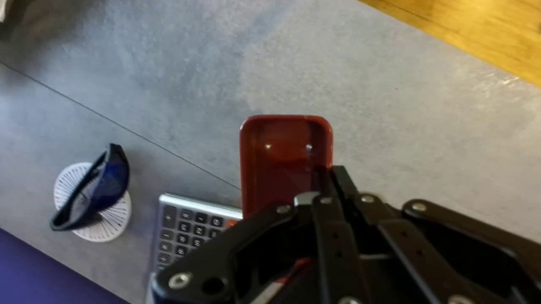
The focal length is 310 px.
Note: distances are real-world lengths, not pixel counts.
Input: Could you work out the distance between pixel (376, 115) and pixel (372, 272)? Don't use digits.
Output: Twenty-four centimetres
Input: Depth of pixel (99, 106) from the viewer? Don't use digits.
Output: Thirty-six centimetres
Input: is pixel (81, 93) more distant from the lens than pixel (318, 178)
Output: Yes
